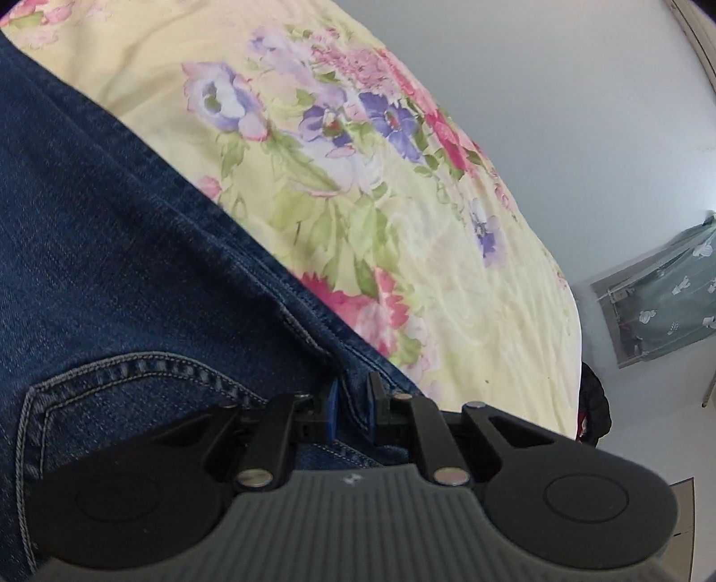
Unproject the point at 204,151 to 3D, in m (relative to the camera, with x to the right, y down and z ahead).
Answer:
(-0.084, -0.083, 0.159)

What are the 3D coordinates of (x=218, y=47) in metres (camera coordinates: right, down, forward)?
(-0.108, -0.200, 0.191)

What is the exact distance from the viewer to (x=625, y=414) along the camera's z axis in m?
1.88

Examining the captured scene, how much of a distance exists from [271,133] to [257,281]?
0.410ft

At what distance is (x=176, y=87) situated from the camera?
0.15 metres

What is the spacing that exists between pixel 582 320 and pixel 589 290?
0.23 meters

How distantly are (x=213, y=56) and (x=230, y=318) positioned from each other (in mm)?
206

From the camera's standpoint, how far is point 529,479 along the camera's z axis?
0.169 feet

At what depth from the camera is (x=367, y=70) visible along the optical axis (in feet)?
1.18

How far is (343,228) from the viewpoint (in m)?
0.21

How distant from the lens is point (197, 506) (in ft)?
0.15

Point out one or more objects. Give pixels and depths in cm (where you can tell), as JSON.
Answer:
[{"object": "bedspread", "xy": [402, 223], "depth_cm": 25.7}, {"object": "stitched pocket", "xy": [134, 371]}, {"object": "jeans", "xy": [112, 223], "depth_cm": 9.9}]

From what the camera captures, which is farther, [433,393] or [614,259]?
[614,259]

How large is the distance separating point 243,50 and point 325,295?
0.729ft

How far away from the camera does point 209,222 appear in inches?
5.22

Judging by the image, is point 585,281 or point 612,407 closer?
point 585,281

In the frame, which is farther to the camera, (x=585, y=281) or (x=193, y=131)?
(x=585, y=281)

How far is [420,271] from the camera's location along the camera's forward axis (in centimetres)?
24.8
